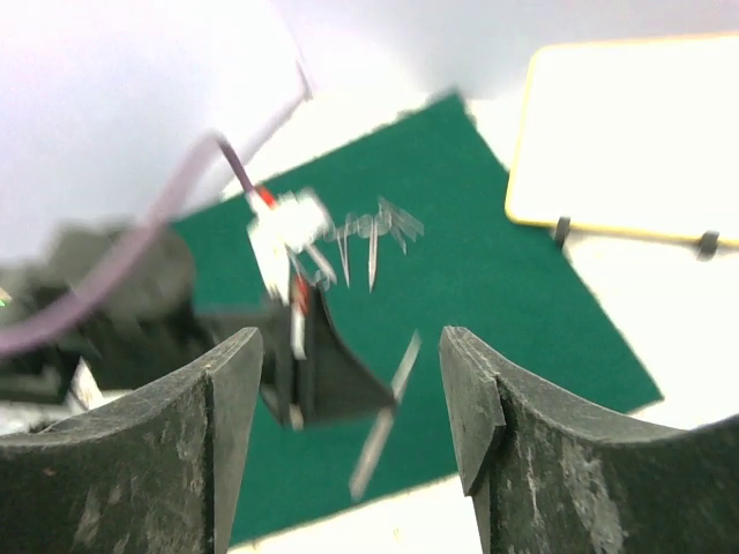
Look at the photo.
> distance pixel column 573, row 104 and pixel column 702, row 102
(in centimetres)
13.2 cm
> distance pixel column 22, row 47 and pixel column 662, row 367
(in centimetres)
89.0 cm
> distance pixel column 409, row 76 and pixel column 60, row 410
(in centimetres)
74.8 cm
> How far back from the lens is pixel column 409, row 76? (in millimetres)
816 mm
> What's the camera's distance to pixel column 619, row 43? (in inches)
22.4 in
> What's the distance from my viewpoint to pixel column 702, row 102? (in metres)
0.490 m
